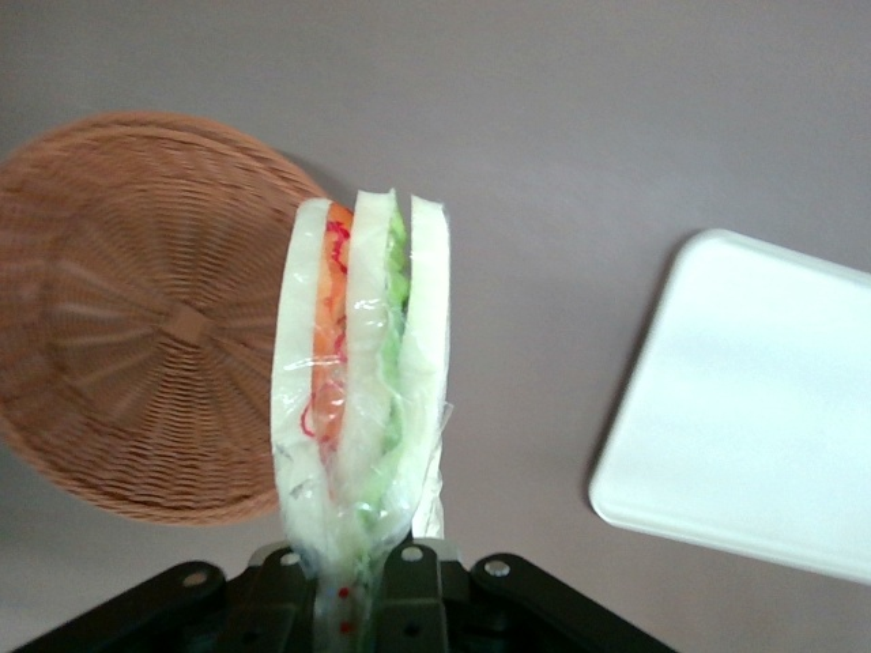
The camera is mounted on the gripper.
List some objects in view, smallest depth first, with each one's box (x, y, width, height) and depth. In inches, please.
brown wicker basket: [0, 113, 324, 411]; 15.4 in
white tray: [591, 231, 280, 351]; 18.1 in

